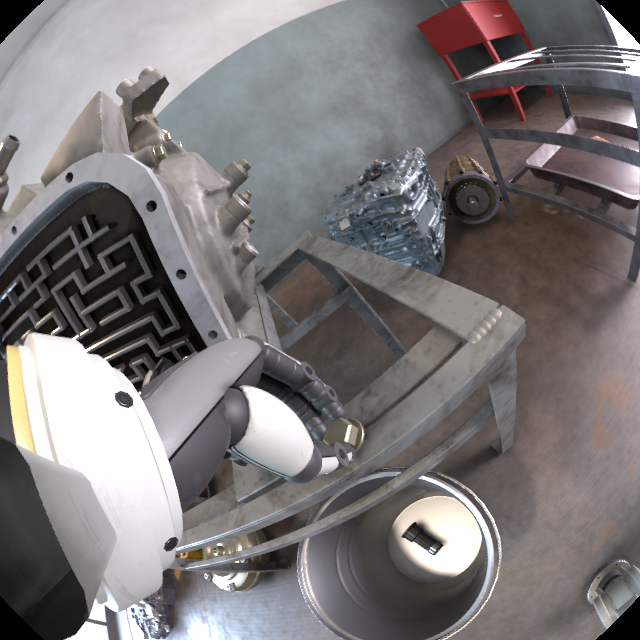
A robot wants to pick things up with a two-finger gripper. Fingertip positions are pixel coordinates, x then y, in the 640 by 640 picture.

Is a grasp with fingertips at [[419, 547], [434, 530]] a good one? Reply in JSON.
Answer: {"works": true}

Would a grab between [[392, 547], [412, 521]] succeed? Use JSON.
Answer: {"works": false, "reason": "blocked"}

